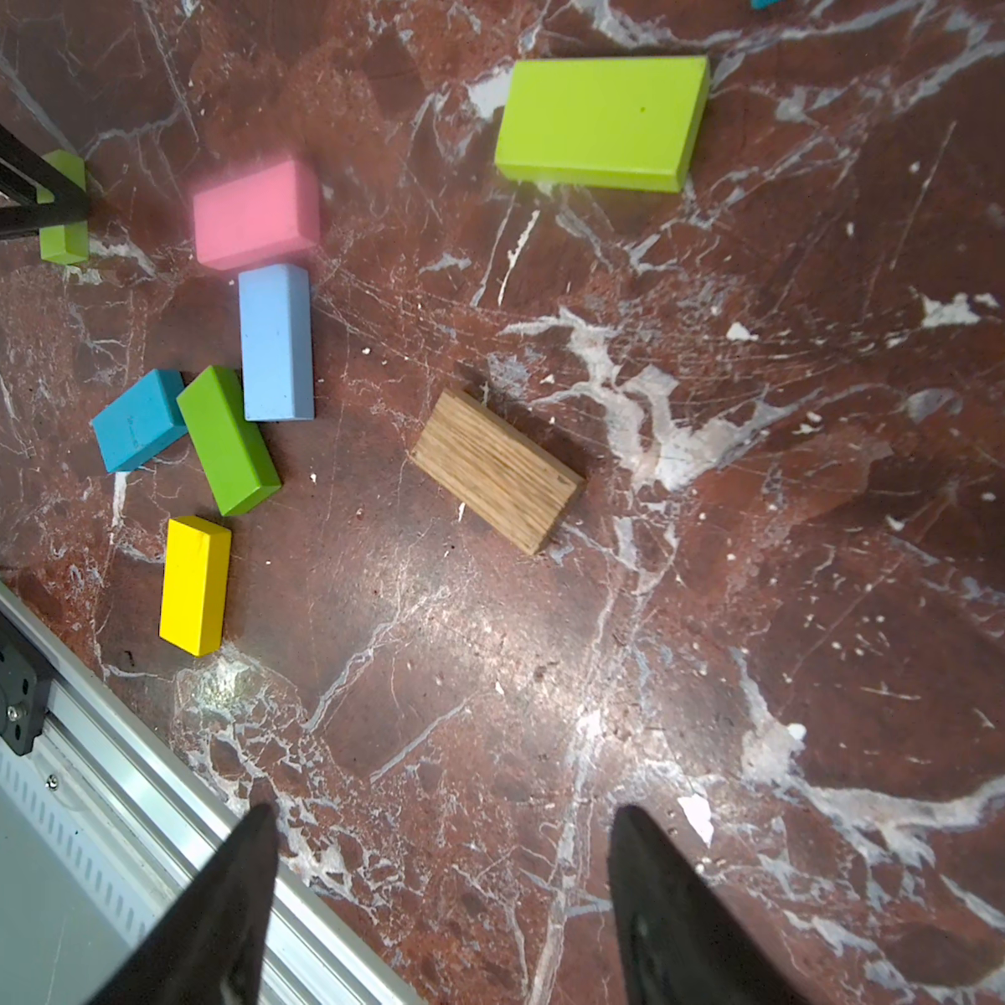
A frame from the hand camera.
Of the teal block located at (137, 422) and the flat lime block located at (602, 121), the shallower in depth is the flat lime block.
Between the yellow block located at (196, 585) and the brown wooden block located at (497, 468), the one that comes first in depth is the brown wooden block.
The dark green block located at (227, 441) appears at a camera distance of 26.1 cm.
